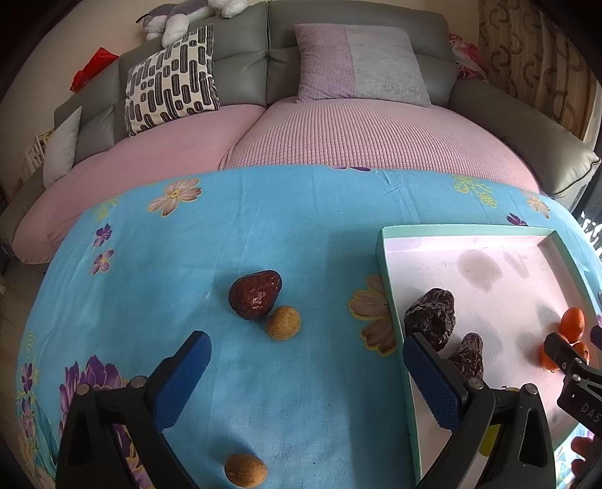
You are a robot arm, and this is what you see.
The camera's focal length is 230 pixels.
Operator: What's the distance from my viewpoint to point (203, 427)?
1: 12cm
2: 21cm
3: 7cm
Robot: 1
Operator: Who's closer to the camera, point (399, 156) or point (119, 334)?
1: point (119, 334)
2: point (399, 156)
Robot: 1
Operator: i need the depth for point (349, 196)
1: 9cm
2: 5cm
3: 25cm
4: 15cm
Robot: 3
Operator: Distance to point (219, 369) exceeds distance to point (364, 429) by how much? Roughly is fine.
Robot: 3cm
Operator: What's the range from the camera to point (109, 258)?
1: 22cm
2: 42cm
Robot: 1
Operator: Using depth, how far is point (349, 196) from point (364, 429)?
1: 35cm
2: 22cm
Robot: 2
